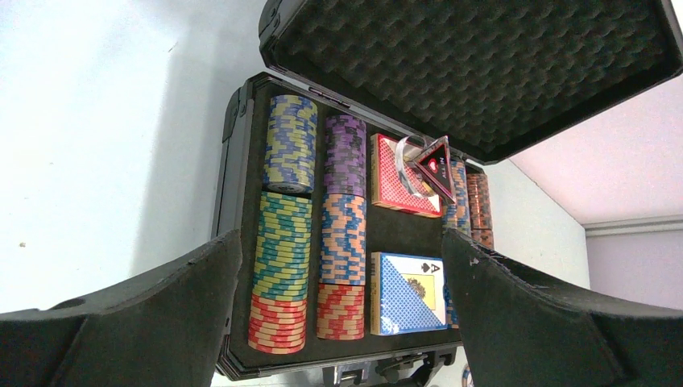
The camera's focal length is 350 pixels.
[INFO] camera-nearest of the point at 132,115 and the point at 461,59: The point at 132,115.
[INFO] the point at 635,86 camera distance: 337 mm.
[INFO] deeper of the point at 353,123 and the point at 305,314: The point at 353,123.
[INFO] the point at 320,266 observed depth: 255 mm.
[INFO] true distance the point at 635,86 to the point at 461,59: 189 mm.
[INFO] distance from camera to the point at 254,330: 211 mm.
